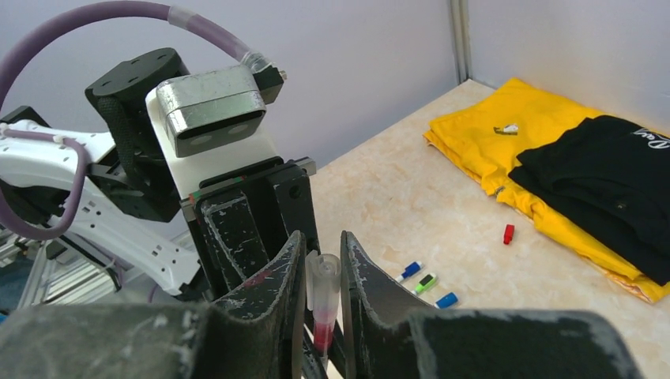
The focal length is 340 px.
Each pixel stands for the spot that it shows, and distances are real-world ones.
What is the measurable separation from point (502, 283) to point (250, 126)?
48.0 cm

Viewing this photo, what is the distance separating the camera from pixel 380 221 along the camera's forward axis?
26.40 inches

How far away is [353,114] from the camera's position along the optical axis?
868mm

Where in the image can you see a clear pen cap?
[322, 280]

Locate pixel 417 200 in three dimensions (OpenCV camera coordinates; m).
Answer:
(0.163, 0.016, 0.677)

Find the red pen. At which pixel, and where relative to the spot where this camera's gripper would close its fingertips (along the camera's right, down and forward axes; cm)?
(322,332), offset (-0.2, 4.4, 0.8)

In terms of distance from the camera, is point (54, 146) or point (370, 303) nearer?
point (370, 303)

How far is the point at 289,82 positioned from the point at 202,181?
2.051 feet

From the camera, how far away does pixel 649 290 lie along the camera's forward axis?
1.400 ft

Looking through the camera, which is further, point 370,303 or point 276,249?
point 276,249

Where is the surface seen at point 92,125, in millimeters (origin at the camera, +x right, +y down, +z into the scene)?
(-464, -128, 647)

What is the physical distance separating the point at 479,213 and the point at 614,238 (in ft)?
0.630

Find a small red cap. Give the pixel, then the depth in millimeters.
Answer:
(509, 234), 545 millimeters

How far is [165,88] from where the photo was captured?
0.138 meters

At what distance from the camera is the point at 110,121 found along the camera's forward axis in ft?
0.696

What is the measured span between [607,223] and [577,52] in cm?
34.0

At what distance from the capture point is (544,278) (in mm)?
493

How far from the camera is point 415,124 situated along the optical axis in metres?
0.842

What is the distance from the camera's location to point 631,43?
537mm

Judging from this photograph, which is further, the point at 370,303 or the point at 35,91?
the point at 35,91
